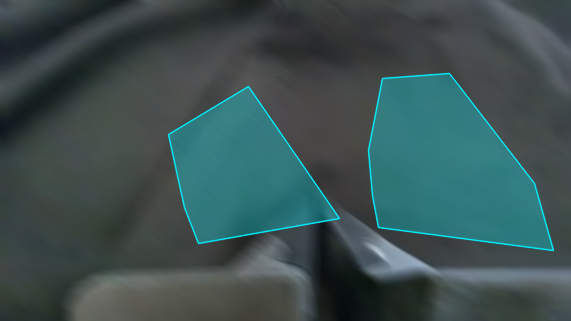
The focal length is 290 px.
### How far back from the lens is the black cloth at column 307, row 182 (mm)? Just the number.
107

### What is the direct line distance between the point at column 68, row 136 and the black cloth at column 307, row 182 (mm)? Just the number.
92

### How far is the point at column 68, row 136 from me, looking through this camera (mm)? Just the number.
108

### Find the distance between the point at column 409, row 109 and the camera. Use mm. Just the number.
116

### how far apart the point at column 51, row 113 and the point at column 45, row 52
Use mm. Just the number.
24

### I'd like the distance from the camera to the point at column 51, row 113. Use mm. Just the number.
108

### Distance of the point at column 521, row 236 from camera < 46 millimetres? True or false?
false

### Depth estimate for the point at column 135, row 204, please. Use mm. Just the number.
106

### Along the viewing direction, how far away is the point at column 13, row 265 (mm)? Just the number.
99

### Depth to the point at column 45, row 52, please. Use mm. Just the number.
109

